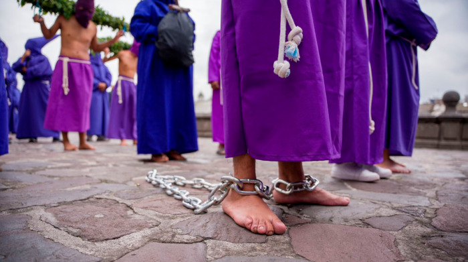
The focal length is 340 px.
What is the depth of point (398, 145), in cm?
204.2
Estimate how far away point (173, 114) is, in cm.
249.7
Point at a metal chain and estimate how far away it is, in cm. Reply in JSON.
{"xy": [222, 188], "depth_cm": 119.2}
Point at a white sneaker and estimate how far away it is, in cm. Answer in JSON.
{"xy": [353, 172], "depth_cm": 181.8}
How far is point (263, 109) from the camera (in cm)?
109.0
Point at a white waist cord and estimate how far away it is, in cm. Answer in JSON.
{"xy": [414, 60], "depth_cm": 214.2}
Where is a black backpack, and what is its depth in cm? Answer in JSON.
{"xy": [176, 39], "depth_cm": 225.4}
